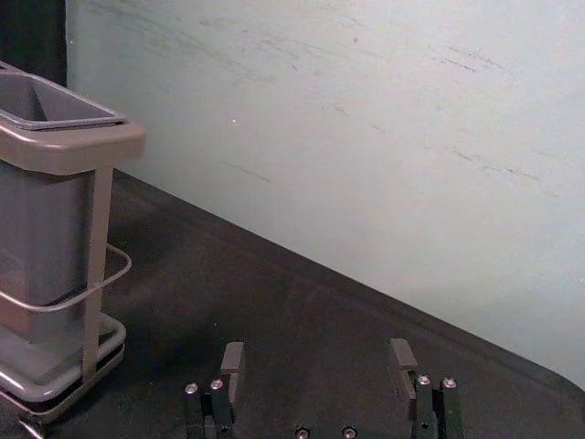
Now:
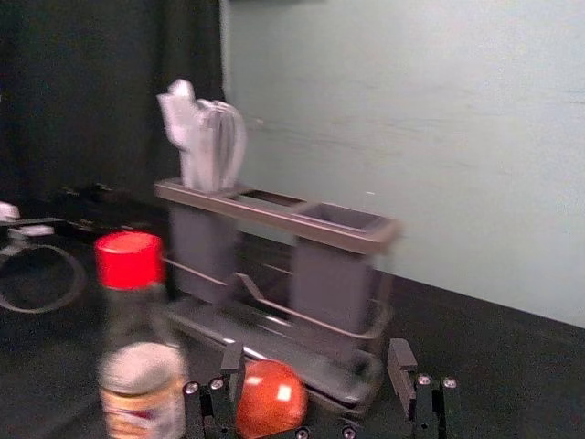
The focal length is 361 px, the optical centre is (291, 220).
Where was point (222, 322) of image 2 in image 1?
out of view
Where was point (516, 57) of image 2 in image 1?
out of view
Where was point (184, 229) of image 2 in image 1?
out of view
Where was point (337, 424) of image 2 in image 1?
[7, 437]
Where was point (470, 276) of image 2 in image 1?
[322, 231]
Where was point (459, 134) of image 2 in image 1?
[338, 71]
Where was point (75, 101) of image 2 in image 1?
out of view
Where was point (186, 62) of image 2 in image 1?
out of view
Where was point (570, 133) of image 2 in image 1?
[443, 96]
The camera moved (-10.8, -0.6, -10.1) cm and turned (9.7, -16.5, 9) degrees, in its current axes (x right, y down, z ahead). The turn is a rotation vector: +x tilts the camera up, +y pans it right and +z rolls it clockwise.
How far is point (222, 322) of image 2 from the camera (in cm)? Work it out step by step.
In image 1: out of view, so can't triangulate
Depth ≈ 39.6 cm
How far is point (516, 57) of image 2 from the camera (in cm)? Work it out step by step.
In image 1: out of view, so can't triangulate
Depth ≈ 63.6 cm
